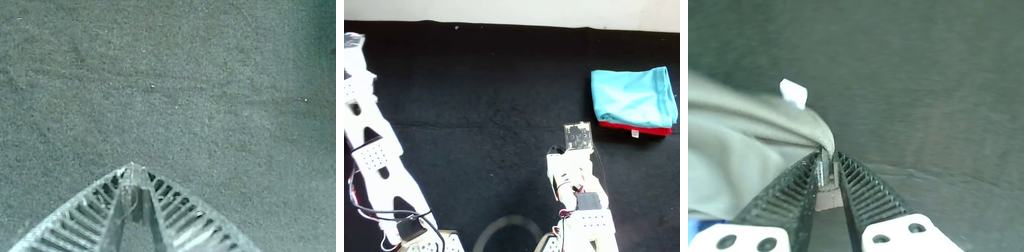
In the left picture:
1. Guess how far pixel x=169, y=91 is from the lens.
Approx. 0.184 m.
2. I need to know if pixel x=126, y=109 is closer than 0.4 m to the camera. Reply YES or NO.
YES.
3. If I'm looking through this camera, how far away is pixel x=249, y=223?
Approx. 0.166 m.
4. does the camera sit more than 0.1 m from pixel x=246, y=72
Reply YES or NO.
YES.
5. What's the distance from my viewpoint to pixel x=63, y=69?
Approx. 0.186 m.
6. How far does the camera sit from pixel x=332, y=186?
Approx. 0.172 m.
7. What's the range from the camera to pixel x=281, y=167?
Approx. 0.174 m.
